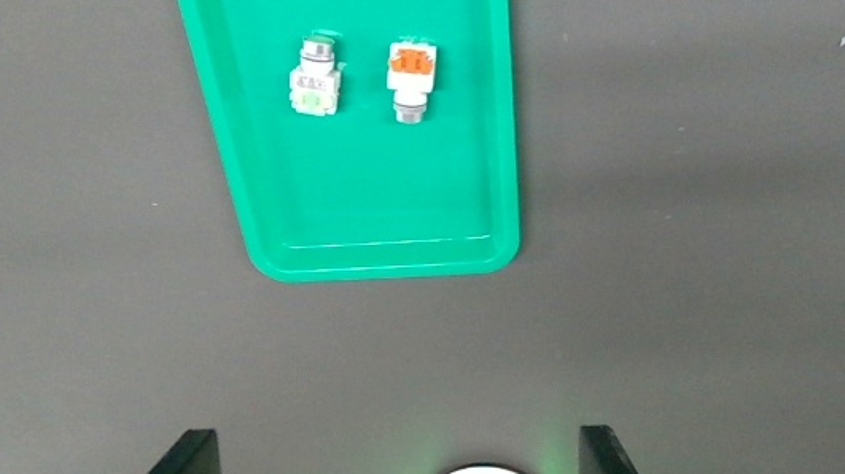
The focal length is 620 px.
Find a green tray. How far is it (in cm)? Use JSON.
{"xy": [352, 193], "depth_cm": 60.1}
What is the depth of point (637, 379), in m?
0.68
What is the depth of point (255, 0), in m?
0.52
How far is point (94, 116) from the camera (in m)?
0.58
